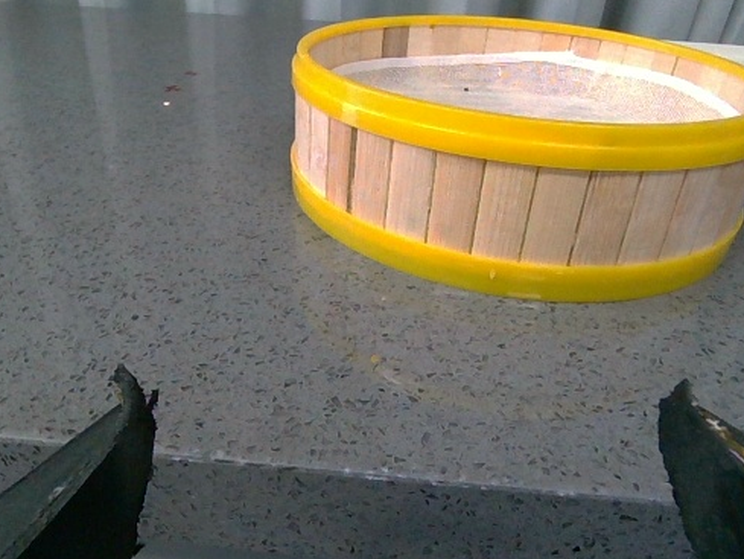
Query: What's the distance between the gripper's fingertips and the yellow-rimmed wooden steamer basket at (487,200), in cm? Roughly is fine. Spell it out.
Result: thirteen centimetres
